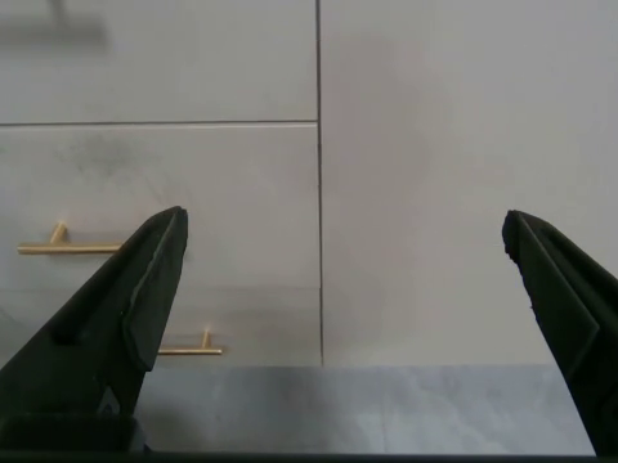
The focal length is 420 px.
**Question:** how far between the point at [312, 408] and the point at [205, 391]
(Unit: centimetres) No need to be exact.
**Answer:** I get 19 centimetres.

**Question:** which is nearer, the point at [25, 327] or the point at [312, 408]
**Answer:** The closer one is the point at [25, 327].

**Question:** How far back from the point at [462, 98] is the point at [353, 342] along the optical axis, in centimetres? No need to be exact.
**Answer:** About 33 centimetres further away.

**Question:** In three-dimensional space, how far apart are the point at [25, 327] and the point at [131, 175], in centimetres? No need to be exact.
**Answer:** 37 centimetres or so.

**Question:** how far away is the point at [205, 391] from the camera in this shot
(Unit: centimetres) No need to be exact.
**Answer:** The depth is 73 centimetres.

